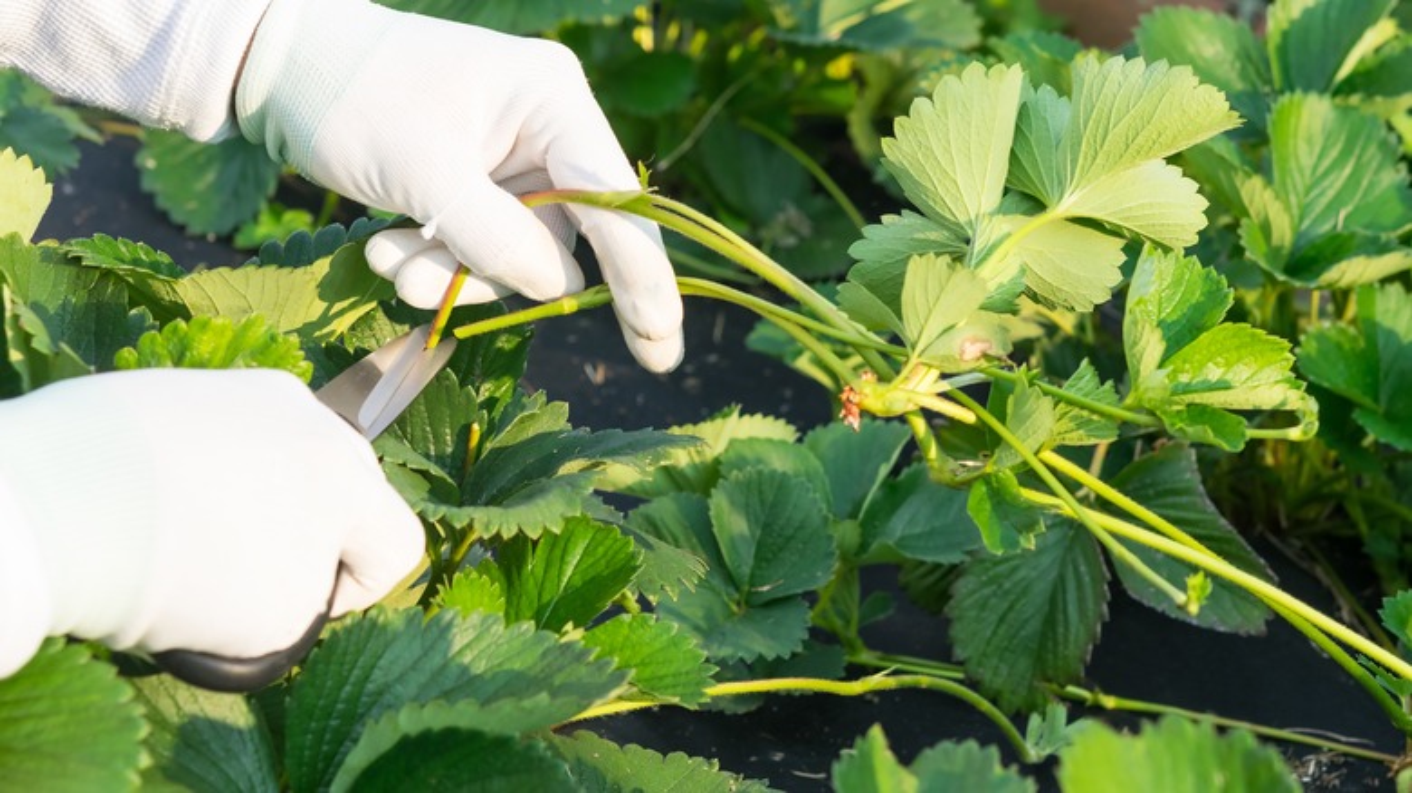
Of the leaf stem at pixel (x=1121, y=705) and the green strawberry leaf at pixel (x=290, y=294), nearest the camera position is the green strawberry leaf.
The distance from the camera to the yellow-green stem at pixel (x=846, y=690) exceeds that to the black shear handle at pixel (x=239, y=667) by 23.3 cm.
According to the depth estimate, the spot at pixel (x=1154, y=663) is 120.6 cm from the camera.
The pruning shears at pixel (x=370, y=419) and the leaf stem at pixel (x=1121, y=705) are 41.2 cm apart.
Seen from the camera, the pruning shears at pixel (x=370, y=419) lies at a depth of 87.6 cm.
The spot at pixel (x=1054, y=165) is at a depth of 88.8 cm.
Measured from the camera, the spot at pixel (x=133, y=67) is 98.4 cm away.
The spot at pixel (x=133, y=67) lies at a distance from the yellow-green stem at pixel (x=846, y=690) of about 37.9 cm.
